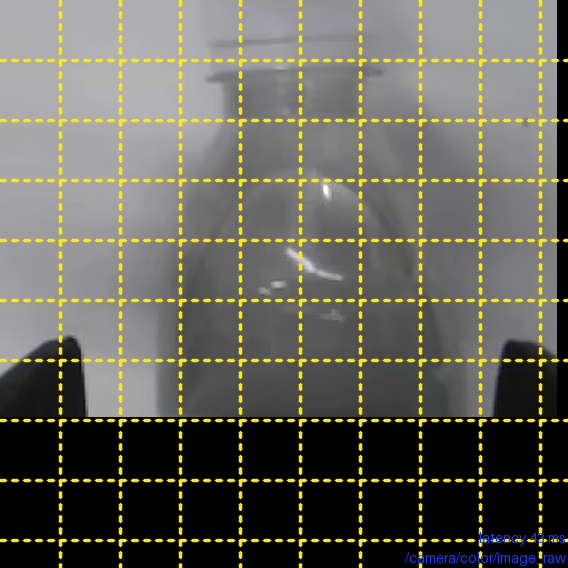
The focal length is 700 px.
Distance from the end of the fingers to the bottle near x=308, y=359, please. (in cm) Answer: 3.4
